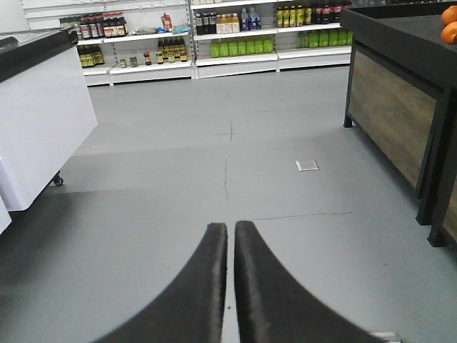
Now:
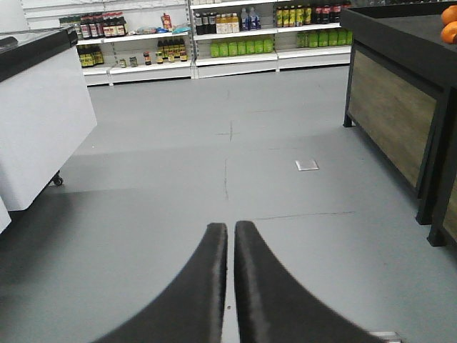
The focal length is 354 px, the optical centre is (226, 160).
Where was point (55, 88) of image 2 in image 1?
[55, 88]
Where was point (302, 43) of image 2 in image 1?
[302, 43]
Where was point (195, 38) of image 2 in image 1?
[195, 38]
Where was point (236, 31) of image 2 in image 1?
[237, 31]
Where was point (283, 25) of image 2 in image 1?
[283, 25]
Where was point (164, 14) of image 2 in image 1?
[164, 14]
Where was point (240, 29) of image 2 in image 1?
[241, 29]
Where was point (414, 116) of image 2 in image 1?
[414, 117]
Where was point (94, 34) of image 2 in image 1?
[94, 34]
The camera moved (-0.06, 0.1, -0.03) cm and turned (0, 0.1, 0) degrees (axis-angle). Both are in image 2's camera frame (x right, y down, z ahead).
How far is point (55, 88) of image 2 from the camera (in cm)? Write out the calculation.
In image 1: (55, 88)
Lens distortion: small
Without the rotation = (55, 88) rotated by (0, -0.1, 0) degrees = (54, 88)
Parallax in x = 54 - 55 = -1 px, too small to triangulate
Depth by eye ≈ 154.2 cm
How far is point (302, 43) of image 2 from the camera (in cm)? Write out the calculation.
In image 1: (302, 43)
Lens distortion: small
Without the rotation = (302, 43) rotated by (0, -0.1, 0) degrees = (301, 43)
Parallax in x = 301 - 302 = -1 px, too small to triangulate
Depth by eye ≈ 407.4 cm
